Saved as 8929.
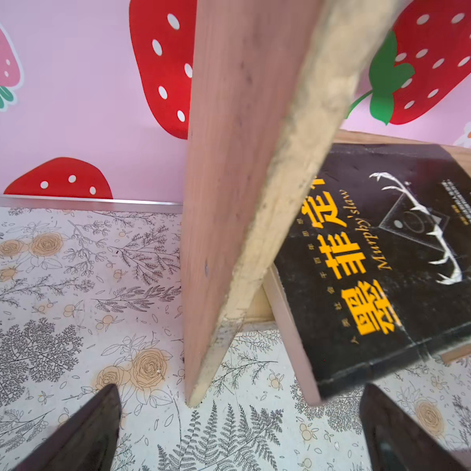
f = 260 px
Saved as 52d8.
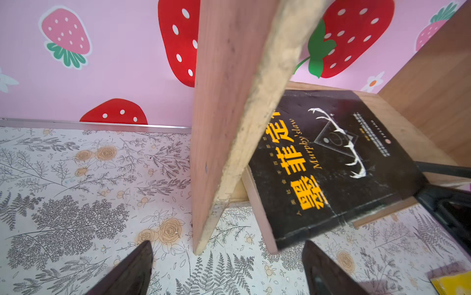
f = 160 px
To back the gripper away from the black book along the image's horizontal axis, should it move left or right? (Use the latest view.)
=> Left
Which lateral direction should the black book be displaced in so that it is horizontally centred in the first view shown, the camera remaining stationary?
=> Left
